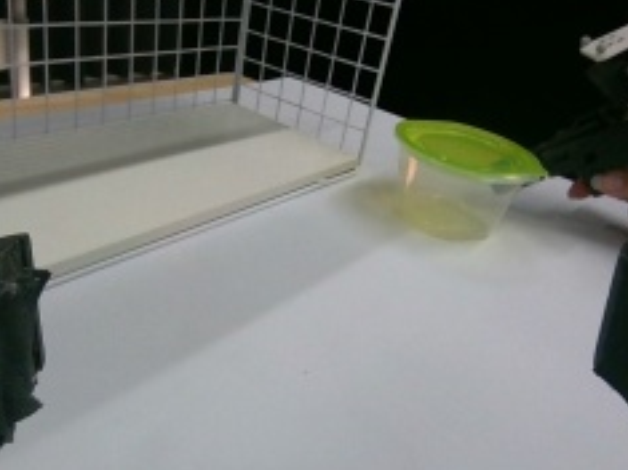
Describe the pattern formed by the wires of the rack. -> The wires form a grid of open rectangles.
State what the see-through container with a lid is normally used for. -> Storing food
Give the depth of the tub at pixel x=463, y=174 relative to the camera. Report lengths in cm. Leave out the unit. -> 40
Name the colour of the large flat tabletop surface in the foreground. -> The tabletop surface is white.
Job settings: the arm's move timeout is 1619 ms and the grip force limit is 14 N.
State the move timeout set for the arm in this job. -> The arm's move timeout is 1619 ms.
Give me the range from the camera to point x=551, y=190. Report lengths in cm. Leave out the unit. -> 58
